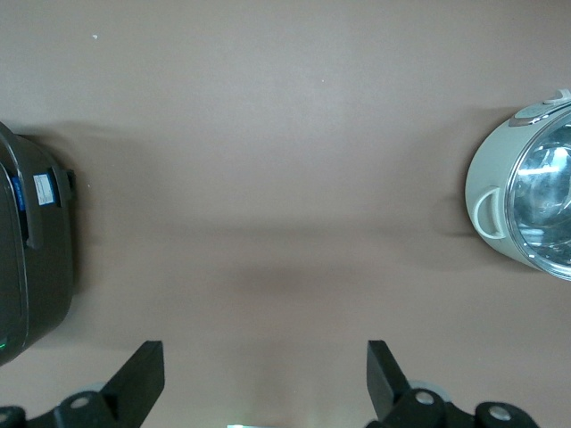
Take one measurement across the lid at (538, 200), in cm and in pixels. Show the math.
Actual span ≈ 17.9 cm
Edge pixels: (538, 133), (538, 267)
Span in pixels = 267 - 133 = 134 px
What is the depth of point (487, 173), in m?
0.500
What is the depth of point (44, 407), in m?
0.696
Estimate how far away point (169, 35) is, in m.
0.552
